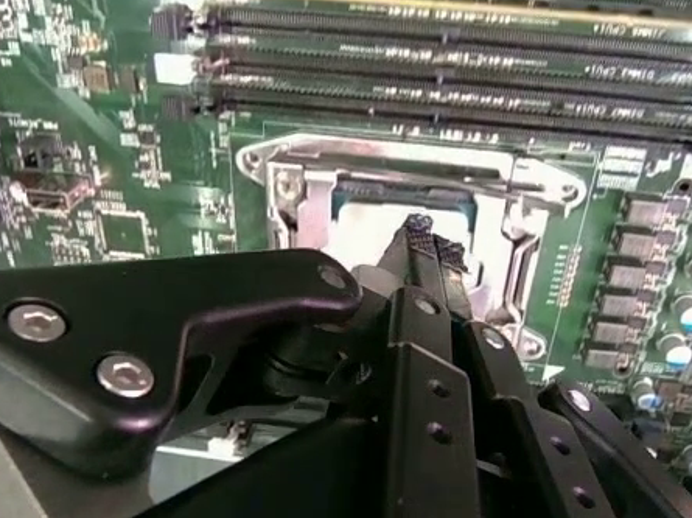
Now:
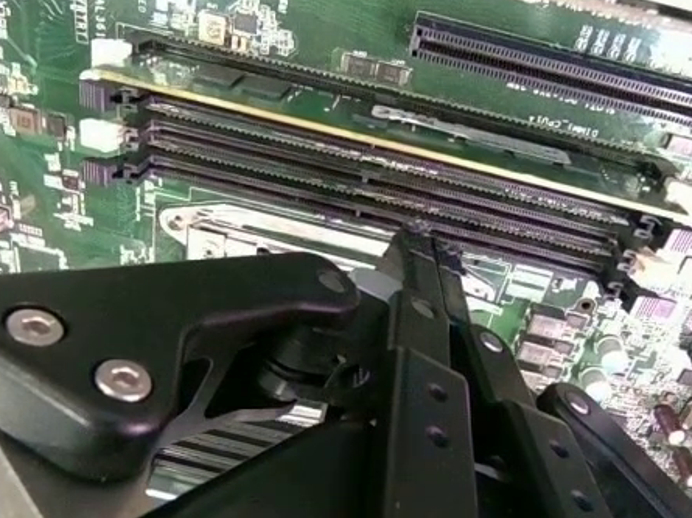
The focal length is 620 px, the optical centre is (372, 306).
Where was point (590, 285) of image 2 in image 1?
[687, 160]
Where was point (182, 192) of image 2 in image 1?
[256, 128]
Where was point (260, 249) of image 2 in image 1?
[340, 175]
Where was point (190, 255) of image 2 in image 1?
[270, 193]
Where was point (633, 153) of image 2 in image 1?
out of view
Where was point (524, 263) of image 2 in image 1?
[615, 145]
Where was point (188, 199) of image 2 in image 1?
[263, 136]
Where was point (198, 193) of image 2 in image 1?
[271, 128]
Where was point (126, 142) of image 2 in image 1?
[200, 73]
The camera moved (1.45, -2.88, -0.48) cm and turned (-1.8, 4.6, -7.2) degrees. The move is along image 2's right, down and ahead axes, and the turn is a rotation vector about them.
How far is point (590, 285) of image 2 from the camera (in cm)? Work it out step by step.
Match in image 1: (687, 160)
Lens distortion: small
With the camera's turn undone = (687, 160) rotated by (1.8, -4.6, 7.2) degrees = (645, 182)
Parallax in y = 182 - 285 = -103 px
Pixels from centre = 182 - 306 = -124 px
Depth = (focal length · move down - pixels from centre · move ahead) / parallax = (620 · (-2.88) - (-124) · (-0.48)) / (-103) = (-1785.6 - 59.52) / (-103) = -1845.12 / (-103) = 17.9 cm
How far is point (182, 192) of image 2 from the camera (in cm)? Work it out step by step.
Match in image 1: (256, 128)
Lens distortion: small
With the camera's turn undone = (256, 128) rotated by (1.8, -4.6, 7.2) degrees = (228, 87)
Parallax in y = 87 - 192 = -105 px
Pixels from centre = 87 - 306 = -219 px
Depth = (focal length · move down - pixels from centre · move ahead) / parallax = (620 · (-2.88) - (-219) · (-0.48)) / (-105) = (-1785.6 - 105.12) / (-105) = -1890.72 / (-105) = 18.0 cm
